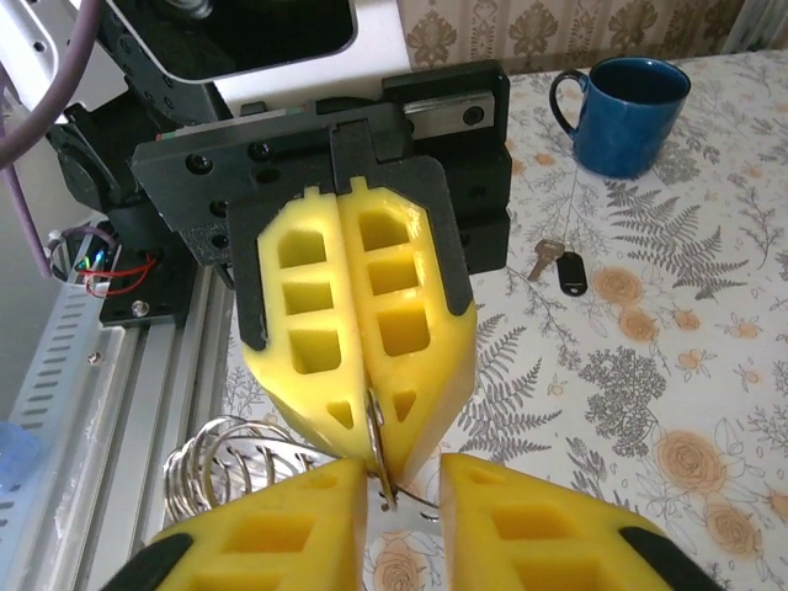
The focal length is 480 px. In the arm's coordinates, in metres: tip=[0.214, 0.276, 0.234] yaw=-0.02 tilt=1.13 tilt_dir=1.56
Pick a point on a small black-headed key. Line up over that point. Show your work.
Small black-headed key: at (569, 271)
Where the gripper would land: (403, 478)
Error right in the picture ≈ 0.144 m
Error up in the picture ≈ 0.241 m
Picture right, in the arm's axes = (cos(yaw), sin(yaw)) = (cos(-0.02), sin(-0.02)) = (1.000, -0.020)
Picture up, in the arm's axes = (-sin(yaw), cos(yaw)) = (0.020, 1.000)
Move = error right × picture right + error up × picture up = 0.144 × (1.000, -0.020) + 0.241 × (0.020, 1.000) = (0.149, 0.238) m
Goal = tip + move = (0.214, 0.276) + (0.149, 0.238) = (0.363, 0.514) m
Length of the move = √(0.149² + 0.238²) = 0.281 m
Lined up already (within 0.02 m)? 0.281 ≥ 0.02, so no
